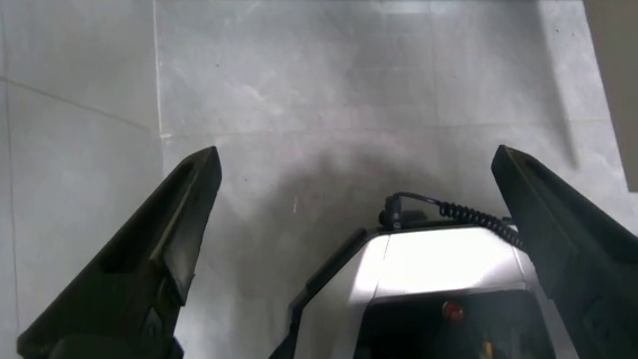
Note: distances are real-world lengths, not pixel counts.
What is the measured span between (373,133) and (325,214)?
195 mm

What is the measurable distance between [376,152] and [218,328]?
485 mm

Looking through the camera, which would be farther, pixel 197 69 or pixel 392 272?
pixel 197 69

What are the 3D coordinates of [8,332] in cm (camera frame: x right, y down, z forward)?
(-27.3, 13.5, 33.0)

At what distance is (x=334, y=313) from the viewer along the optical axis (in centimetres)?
51.4

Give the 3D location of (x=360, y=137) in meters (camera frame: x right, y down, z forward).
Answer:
(0.087, -0.087, 0.760)

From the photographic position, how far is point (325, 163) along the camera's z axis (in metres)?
0.755

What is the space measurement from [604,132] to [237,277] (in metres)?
0.887

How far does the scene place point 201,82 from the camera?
720 millimetres

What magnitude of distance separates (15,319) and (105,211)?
0.183 meters

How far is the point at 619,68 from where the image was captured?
0.641 meters

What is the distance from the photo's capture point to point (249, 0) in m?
0.714

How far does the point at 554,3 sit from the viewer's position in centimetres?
75.6

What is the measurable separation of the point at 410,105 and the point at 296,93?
0.240 metres

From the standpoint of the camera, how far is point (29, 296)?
0.357 meters

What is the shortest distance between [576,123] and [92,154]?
943 millimetres

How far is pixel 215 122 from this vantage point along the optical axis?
2.395 ft

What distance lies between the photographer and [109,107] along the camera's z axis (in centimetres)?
52.6

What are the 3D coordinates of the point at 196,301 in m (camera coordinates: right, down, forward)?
(-0.249, 0.247, 0.753)

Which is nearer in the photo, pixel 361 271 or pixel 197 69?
pixel 361 271

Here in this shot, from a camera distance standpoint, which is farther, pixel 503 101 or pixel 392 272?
pixel 503 101
